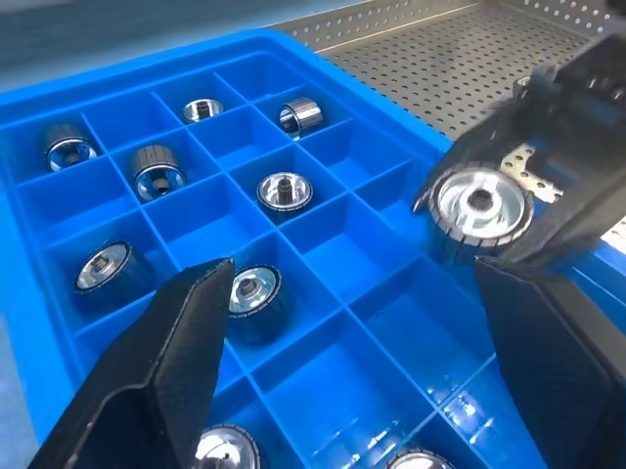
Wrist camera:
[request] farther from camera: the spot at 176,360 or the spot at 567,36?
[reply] spot at 567,36
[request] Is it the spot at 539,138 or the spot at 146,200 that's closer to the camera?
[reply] spot at 539,138
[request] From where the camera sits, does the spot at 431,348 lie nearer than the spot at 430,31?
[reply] Yes.
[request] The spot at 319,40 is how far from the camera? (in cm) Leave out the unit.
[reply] 43.7
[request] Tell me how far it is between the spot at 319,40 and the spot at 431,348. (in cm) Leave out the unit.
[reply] 37.5
